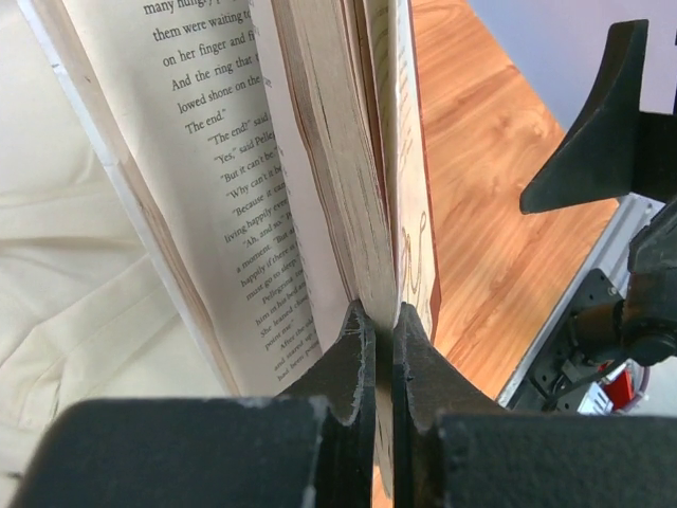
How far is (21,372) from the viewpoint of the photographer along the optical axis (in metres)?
0.245

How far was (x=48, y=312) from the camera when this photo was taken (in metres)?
0.252

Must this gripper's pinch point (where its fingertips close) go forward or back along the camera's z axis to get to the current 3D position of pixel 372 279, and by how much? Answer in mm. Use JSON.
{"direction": "back", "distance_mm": 30}

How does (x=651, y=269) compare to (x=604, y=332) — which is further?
(x=604, y=332)

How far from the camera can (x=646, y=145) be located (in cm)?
24.6

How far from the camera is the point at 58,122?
28.9 centimetres

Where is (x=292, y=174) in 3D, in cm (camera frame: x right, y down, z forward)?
(-1.2, -2.2, 12.6)

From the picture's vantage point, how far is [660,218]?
0.559 feet

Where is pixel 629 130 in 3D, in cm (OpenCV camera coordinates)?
(16.9, -7.2, 24.8)

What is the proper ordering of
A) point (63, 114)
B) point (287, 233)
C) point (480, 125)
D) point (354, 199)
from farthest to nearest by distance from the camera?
point (480, 125), point (63, 114), point (287, 233), point (354, 199)

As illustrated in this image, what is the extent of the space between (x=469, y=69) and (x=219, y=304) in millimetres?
542

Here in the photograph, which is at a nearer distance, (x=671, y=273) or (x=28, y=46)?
(x=28, y=46)

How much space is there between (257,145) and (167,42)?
3.5 centimetres

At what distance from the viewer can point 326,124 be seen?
104mm

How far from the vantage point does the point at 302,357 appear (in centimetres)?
17.7

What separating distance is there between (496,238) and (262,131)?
0.418m

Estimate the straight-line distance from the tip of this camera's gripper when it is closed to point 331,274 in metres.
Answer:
0.026

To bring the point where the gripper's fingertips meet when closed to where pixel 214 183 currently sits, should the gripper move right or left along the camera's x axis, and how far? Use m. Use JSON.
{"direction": "left", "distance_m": 0.052}

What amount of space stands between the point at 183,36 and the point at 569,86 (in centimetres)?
65.3

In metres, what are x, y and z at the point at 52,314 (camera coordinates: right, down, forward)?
(-0.146, 0.031, 0.251)

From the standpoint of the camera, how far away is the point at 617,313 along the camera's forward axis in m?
0.446

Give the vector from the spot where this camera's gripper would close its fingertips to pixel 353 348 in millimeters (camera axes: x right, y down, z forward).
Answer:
(-12, 2, -47)

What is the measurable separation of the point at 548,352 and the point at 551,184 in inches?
11.24

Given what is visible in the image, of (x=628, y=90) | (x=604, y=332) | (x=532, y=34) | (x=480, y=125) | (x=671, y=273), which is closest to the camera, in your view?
(x=628, y=90)

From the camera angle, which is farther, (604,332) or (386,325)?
(604,332)

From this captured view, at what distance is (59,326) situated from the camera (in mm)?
246

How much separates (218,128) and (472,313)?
0.379 meters
